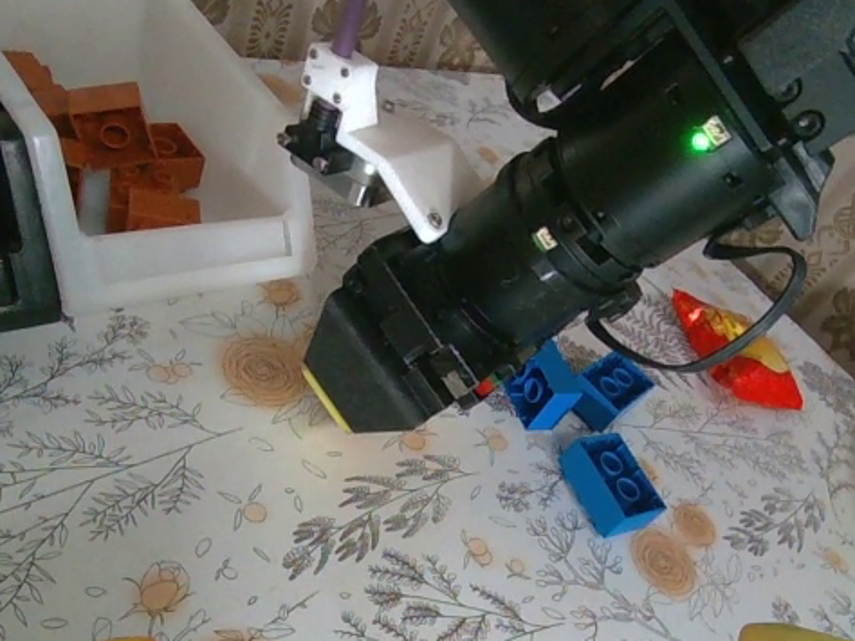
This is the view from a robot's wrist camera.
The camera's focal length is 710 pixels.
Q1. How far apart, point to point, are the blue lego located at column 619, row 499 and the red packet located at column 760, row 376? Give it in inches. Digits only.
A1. 7.7

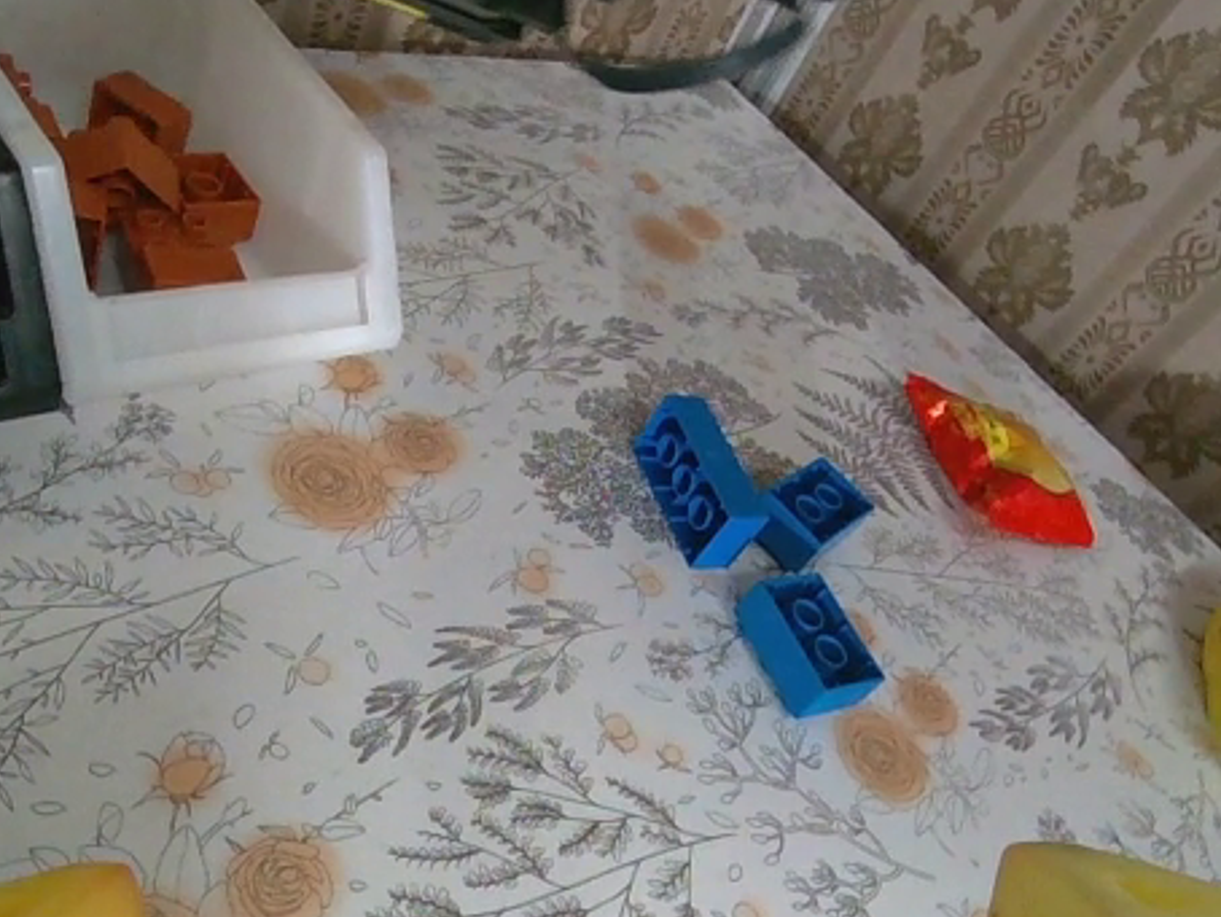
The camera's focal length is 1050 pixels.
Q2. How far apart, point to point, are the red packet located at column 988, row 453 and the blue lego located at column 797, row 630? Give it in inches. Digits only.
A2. 7.7

